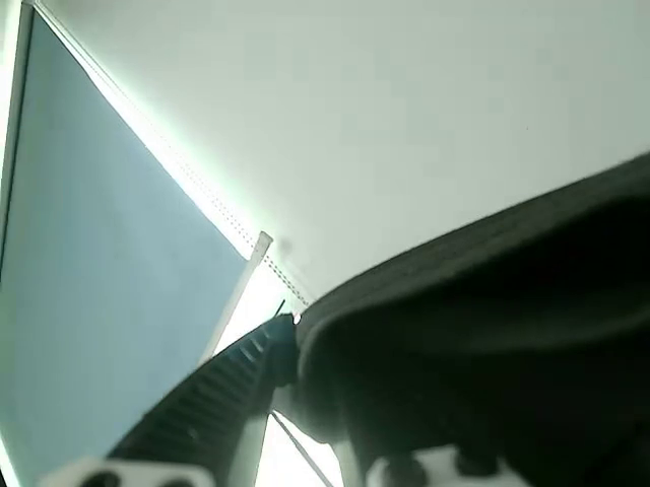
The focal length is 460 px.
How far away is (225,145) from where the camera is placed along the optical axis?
71.7 cm

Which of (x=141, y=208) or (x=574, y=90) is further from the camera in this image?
(x=141, y=208)

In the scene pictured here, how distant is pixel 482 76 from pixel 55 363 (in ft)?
3.74

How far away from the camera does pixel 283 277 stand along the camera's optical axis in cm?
70.8

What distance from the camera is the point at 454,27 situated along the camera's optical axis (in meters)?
0.52

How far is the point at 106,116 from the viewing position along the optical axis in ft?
2.88

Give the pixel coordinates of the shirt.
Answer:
(477, 336)

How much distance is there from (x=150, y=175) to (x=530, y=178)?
0.64m

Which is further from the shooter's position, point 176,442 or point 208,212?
point 208,212

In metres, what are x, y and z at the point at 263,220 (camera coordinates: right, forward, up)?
(-0.093, 0.713, 0.037)

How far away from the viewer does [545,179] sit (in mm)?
491

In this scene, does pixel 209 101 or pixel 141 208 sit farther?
pixel 141 208

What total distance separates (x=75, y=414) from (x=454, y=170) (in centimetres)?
107.7

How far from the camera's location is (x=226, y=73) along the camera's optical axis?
2.271 feet

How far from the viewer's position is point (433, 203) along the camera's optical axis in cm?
56.2

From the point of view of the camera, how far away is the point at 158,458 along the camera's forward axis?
0.258 ft

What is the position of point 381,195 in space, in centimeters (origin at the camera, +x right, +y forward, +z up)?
(7.6, 59.8, 6.4)

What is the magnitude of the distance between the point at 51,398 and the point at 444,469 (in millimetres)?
1354
